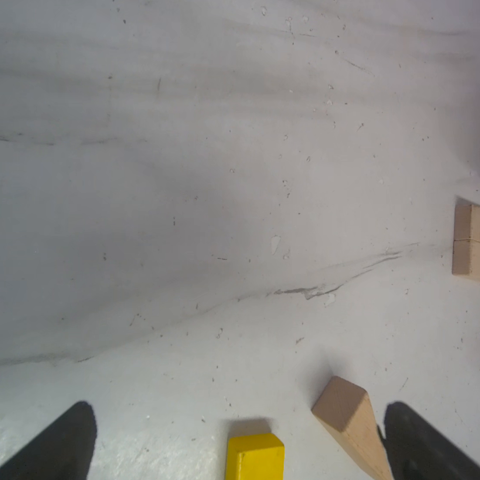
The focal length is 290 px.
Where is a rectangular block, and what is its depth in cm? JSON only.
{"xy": [254, 477], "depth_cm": 15.6}
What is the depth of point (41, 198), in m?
0.135
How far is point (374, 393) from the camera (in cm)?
21.0
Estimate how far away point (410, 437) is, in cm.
8.2
